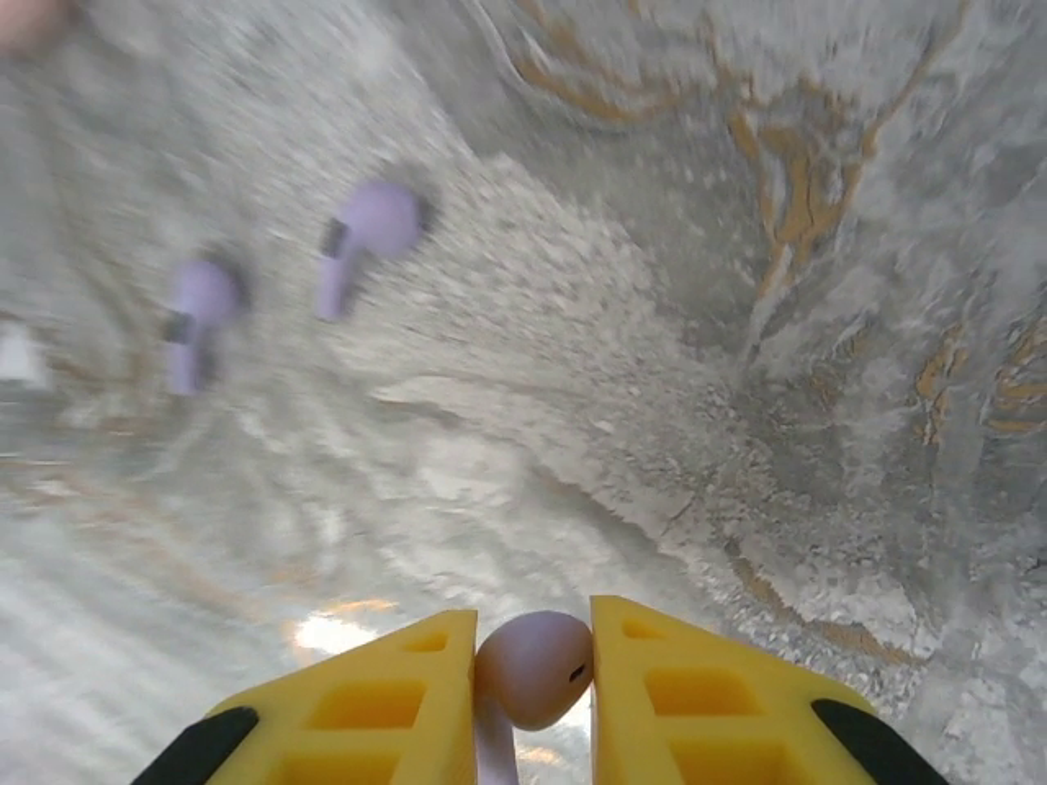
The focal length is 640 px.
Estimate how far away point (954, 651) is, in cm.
11.4
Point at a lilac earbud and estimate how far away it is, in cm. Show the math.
Position in the image: (380, 221)
Opposite edges: (319, 283), (410, 191)
Size in pixels = sqrt((410 - 319)**2 + (283 - 191)**2) = 129 px
Actual size ~ 2.7 cm
Distance from the camera = focal length * actual size / size in pixels = 640 * 2.7 / 129 = 13.4 cm
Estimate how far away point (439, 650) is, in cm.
7.8
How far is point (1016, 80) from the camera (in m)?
0.106
